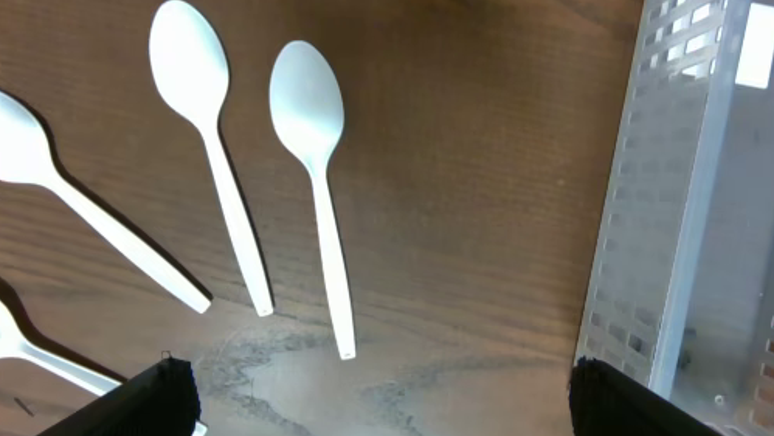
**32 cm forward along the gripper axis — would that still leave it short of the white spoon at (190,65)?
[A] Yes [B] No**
B

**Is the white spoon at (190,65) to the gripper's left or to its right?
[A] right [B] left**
B

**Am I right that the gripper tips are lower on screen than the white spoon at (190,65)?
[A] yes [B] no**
A

